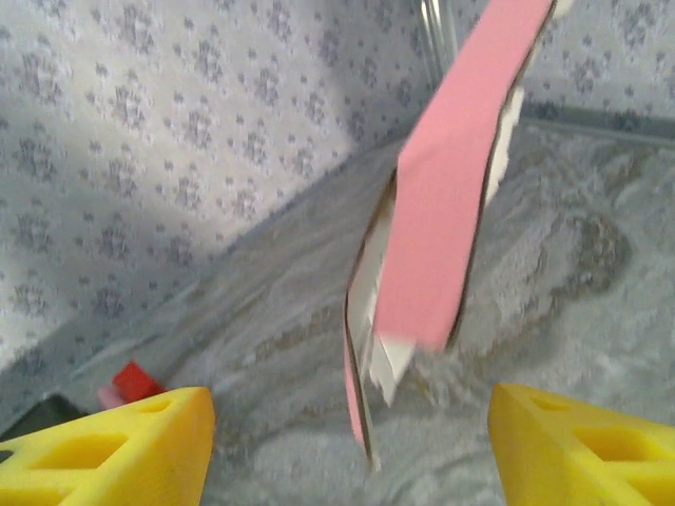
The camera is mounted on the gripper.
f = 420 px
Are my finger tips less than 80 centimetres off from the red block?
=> Yes.
